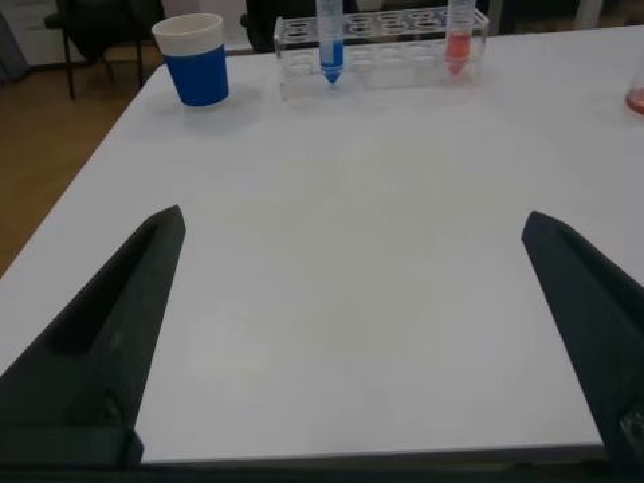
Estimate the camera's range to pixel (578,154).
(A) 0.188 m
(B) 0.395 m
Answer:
B
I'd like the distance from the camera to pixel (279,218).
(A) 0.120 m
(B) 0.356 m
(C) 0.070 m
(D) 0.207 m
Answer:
B
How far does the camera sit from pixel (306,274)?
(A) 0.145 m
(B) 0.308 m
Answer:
B
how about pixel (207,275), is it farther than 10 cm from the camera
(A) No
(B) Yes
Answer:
B
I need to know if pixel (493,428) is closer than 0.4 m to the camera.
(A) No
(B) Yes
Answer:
B
